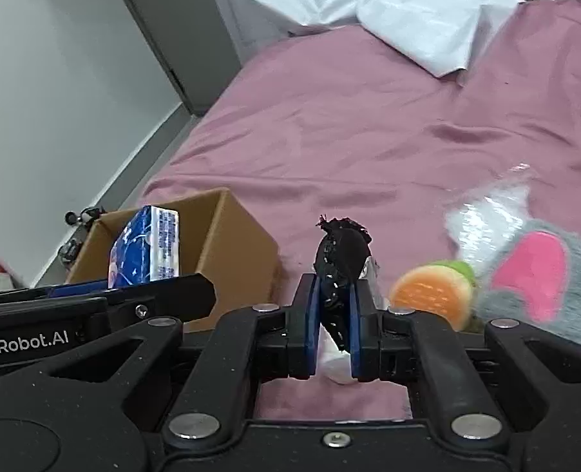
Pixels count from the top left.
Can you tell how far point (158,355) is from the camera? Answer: Point (158,355) sits about 8.2 cm away.
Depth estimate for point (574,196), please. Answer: It's 30.9 cm away.
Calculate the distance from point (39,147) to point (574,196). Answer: roughly 144.4 cm
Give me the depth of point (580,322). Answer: 19.5 cm from the camera.
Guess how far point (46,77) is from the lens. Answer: Roughly 131.0 cm from the viewpoint.
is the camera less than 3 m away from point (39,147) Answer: Yes
